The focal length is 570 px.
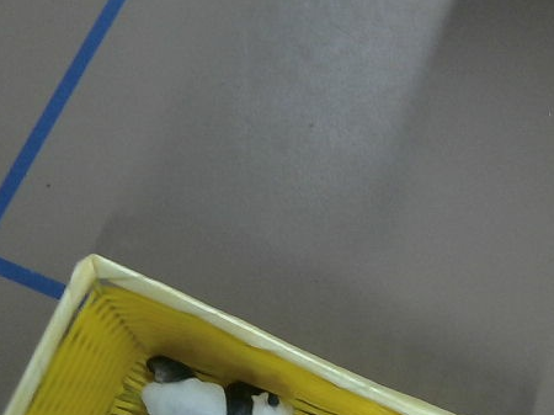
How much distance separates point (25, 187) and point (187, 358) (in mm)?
147

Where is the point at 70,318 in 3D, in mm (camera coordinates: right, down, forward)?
(-103, 55, 281)

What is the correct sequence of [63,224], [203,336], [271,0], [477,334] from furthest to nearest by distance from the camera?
[271,0]
[477,334]
[63,224]
[203,336]

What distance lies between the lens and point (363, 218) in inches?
14.91

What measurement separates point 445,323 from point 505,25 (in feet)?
0.74

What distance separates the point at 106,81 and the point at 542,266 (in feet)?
1.04

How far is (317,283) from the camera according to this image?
0.36m

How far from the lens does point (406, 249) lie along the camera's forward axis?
14.91 inches

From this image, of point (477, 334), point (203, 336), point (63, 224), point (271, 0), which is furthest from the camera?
point (271, 0)

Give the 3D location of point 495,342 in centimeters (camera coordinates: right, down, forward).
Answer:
(14.4, 9.0, 37.4)

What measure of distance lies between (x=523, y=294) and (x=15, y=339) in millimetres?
326

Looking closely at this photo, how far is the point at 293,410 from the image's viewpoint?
0.33 m

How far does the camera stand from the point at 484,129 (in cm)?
40.5

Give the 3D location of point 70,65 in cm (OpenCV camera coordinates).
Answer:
(-13.5, -9.2, 37.2)

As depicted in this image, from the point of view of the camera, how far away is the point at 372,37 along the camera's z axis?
40.7 cm

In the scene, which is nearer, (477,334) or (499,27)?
(477,334)

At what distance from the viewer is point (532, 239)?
39.3 centimetres

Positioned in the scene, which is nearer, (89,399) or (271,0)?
(89,399)

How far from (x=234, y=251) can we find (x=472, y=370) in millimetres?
173

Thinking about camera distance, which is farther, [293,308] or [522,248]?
[522,248]

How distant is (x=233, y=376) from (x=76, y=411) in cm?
8.8

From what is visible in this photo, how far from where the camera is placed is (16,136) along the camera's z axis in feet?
1.17

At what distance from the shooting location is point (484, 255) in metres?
0.39
